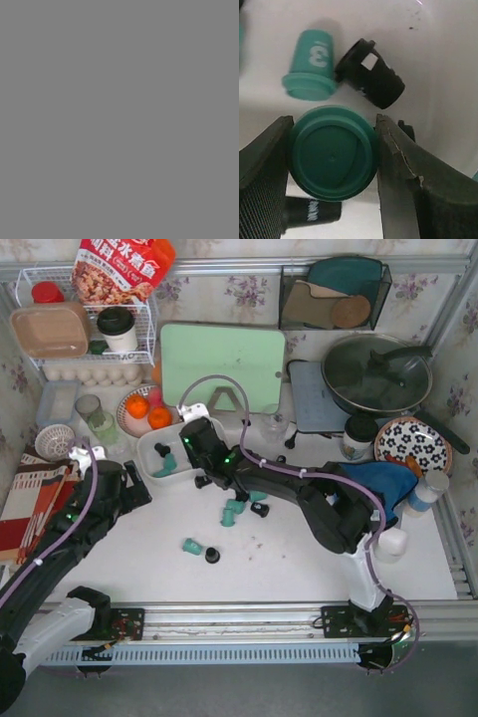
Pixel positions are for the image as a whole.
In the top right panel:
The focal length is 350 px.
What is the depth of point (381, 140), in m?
0.118
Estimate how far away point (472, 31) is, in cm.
22.0
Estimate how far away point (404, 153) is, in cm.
10.1
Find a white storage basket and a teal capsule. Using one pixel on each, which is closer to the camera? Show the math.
White storage basket: pixel (473, 20), depth ≈ 21.8 cm
Teal capsule: pixel (333, 152), depth ≈ 12.9 cm
Compare the depths: 12.9 < 21.8
Closer to the camera: teal capsule
